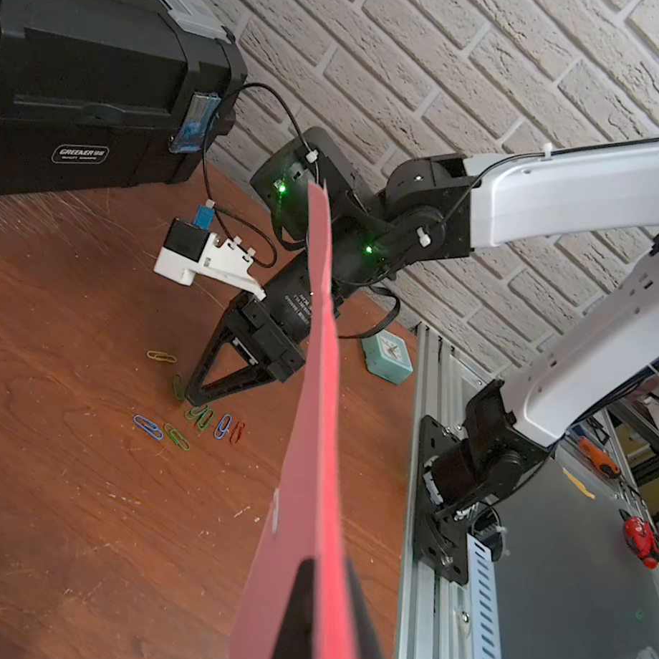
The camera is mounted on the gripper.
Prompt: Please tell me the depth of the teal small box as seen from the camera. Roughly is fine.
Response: around 25 inches

